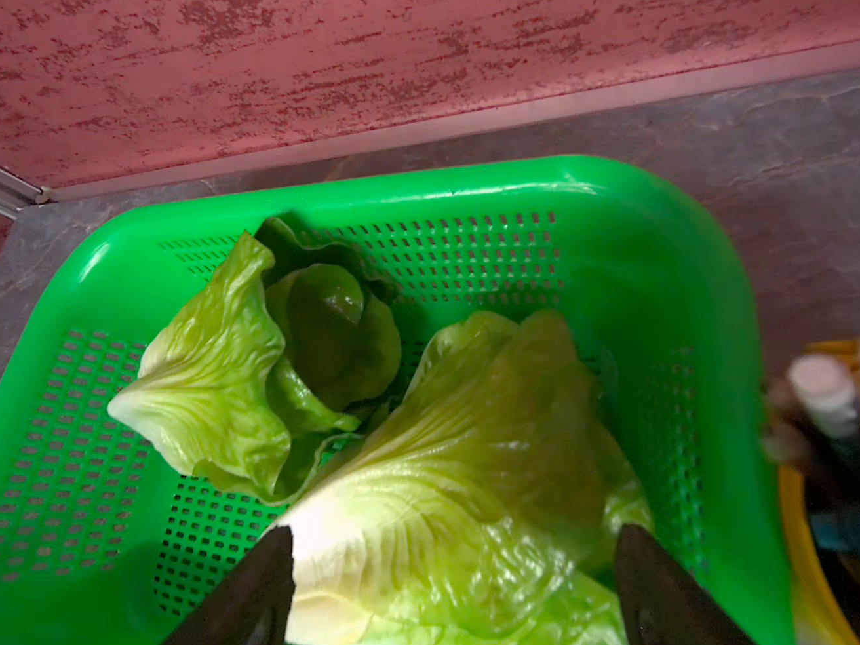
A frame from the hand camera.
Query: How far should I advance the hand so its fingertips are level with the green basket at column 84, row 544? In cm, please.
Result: 12cm
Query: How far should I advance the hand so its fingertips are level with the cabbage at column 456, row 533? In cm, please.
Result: 4cm
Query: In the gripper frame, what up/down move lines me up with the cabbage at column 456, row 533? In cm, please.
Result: 4cm down
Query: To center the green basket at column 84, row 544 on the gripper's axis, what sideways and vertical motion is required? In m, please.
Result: 0.23m to the left, then 0.16m down
